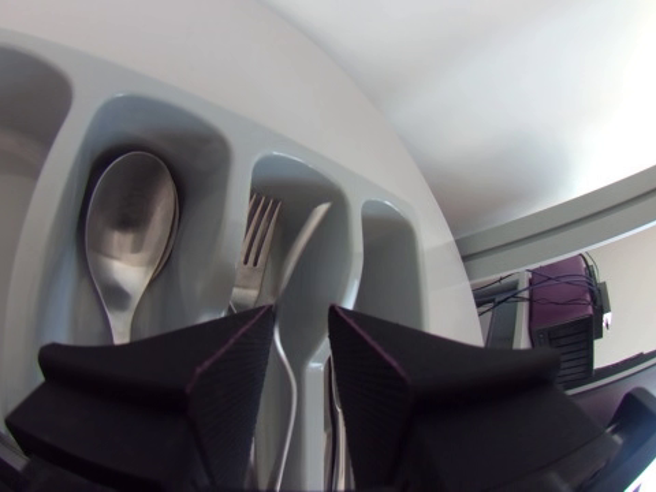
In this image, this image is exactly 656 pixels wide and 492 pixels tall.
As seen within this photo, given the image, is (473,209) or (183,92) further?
(473,209)

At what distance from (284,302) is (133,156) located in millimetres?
105

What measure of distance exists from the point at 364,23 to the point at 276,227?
0.30m

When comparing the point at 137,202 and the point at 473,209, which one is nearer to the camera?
the point at 137,202

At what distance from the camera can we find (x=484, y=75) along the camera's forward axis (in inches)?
14.67

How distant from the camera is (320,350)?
0.15 meters

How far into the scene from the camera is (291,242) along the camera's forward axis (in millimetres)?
169

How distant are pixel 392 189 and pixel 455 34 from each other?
237mm

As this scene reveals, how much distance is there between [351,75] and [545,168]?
0.52 metres

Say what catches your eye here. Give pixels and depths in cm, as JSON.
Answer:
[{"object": "sorted spoon", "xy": [131, 224], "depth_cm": 10.9}]

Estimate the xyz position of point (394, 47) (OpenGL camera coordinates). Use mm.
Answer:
(92, 258, -341)

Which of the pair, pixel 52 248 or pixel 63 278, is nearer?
pixel 52 248

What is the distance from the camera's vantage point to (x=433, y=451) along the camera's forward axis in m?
0.04

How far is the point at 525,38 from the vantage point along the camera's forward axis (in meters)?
0.29

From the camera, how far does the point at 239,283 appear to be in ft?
0.50

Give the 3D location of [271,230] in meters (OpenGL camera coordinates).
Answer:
(-0.030, 0.008, -0.165)

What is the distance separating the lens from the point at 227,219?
0.11 meters

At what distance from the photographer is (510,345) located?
64.3cm
